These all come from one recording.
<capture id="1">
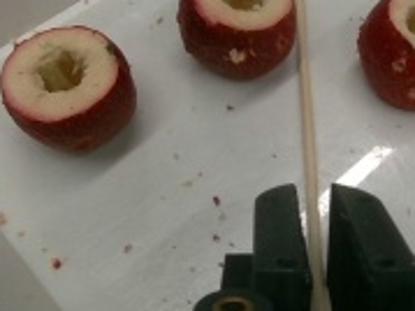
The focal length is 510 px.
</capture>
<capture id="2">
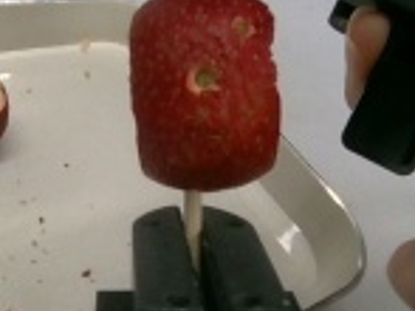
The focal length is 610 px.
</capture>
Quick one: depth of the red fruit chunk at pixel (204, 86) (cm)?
8.4 cm, roughly.

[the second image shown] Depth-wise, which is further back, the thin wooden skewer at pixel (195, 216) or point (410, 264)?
Point (410, 264), by depth.

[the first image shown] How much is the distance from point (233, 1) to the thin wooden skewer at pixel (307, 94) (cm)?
Around 3.0 cm, point to point.

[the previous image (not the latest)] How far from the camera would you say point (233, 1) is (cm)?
Its depth is about 13.2 cm.

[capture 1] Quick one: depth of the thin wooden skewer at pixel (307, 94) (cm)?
Its depth is about 13.2 cm.

